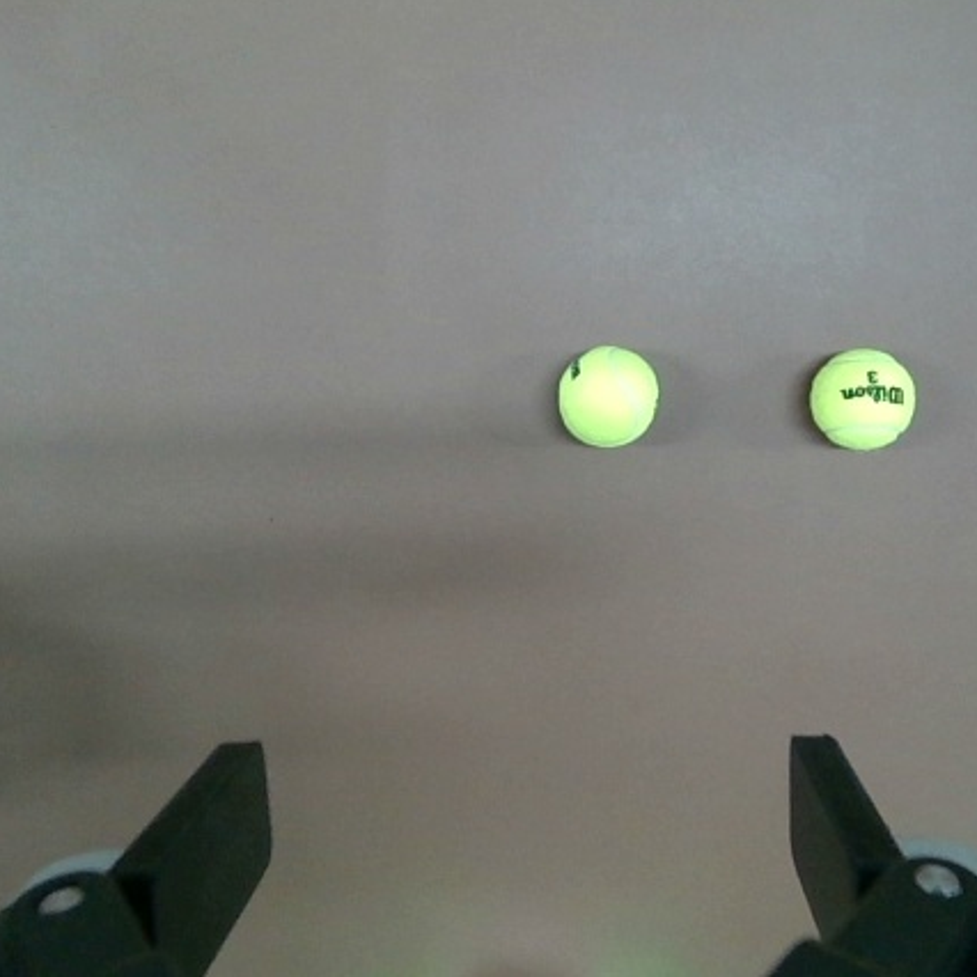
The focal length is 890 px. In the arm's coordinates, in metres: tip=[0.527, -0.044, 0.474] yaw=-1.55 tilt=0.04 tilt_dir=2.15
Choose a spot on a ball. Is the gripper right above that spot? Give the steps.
Ball: pixel (611, 386)
Where the gripper would land: (584, 433)
Gap right in the image ≈ 0.018 m
Gap up in the image ≈ 0.033 m
Image right, in the arm's axes = (cos(yaw), sin(yaw)) = (cos(-1.55), sin(-1.55)) = (0.021, -1.000)
Image up, in the arm's axes = (-sin(yaw), cos(yaw)) = (1.000, 0.021)
Move = gap right · image right + gap up · image up = 0.018 · (0.021, -1.000) + 0.033 · (1.000, 0.021) = (0.033, -0.017) m
Target = tip + move = (0.527, -0.044) + (0.033, -0.017) = (0.560, -0.061) m
Distance to move = √(0.033² + (-0.017)²) = 0.037 m
Lined up (within 0.02 m)? 0.037 ≥ 0.02, so no
